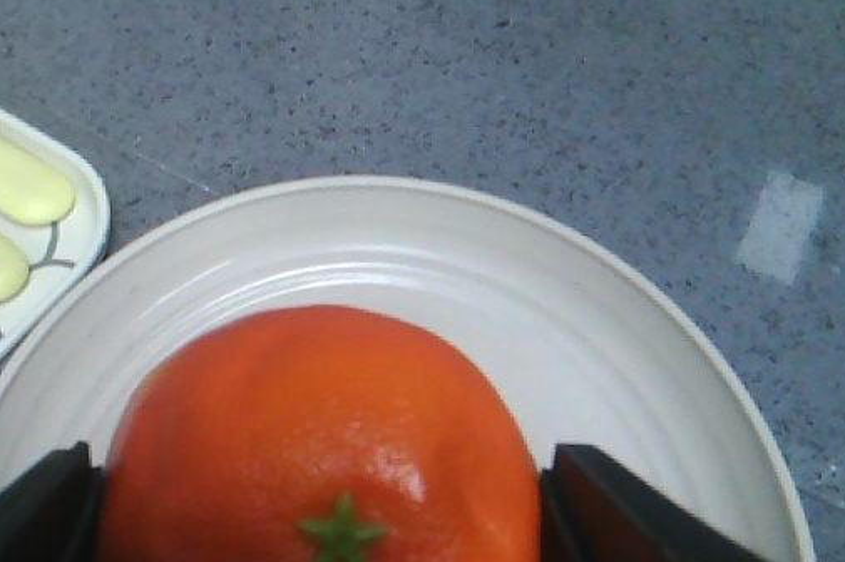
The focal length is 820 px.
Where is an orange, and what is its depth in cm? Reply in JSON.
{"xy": [317, 557], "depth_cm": 9.3}
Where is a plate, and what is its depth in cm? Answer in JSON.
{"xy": [589, 352], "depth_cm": 22.9}
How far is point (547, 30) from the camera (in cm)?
30.4
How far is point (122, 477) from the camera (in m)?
0.107
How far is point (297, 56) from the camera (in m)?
0.294
